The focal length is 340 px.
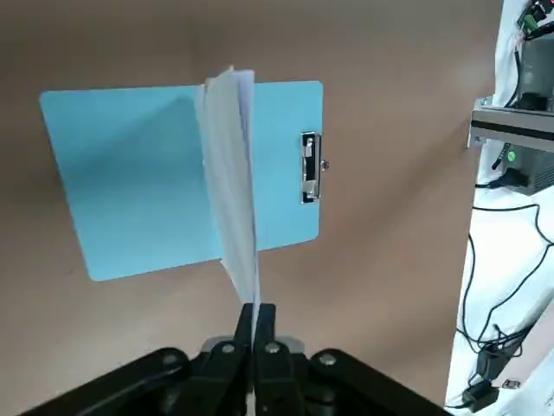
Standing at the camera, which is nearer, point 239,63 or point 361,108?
point 239,63

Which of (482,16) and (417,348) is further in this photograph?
(417,348)

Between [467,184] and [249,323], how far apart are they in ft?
1.870

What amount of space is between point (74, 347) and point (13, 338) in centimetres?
6.7

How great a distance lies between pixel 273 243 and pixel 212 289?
0.355 feet

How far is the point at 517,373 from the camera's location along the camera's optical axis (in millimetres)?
892

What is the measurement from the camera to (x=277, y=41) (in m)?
0.385

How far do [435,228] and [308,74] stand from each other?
35.9 cm

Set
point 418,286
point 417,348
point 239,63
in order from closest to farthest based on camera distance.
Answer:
point 239,63 → point 418,286 → point 417,348

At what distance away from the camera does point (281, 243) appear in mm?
488

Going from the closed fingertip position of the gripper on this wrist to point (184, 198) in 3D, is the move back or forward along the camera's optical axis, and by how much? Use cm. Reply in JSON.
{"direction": "forward", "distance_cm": 26.0}

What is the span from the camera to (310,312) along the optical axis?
56.0 cm

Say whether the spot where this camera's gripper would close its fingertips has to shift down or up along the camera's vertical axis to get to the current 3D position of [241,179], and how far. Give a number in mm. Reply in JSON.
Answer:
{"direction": "up", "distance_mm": 67}

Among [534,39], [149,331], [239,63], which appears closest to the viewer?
[239,63]

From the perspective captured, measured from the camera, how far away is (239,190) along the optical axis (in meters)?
0.171

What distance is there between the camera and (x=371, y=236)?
546 mm

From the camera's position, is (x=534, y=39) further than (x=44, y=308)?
Yes

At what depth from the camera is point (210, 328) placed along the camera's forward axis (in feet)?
1.650

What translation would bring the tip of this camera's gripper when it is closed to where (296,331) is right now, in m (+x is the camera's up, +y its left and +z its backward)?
(-0.149, -0.039, -0.409)

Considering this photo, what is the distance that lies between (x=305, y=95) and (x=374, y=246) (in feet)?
0.897

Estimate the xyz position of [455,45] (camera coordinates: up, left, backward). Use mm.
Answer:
(236, -250, -470)

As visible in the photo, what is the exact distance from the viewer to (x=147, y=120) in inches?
14.50

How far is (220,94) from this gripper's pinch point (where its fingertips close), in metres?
0.119

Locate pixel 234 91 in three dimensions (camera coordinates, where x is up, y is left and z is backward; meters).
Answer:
(0.057, 0.021, -0.158)

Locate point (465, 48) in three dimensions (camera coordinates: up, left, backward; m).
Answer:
(0.236, -0.268, -0.477)

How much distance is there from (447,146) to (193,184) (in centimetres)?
39.7

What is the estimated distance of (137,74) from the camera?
1.145 feet
